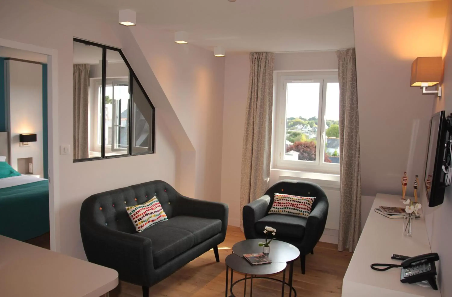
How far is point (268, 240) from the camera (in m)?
3.137
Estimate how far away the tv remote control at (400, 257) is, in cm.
218.8
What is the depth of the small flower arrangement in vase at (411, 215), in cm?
270.3
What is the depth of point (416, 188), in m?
3.545
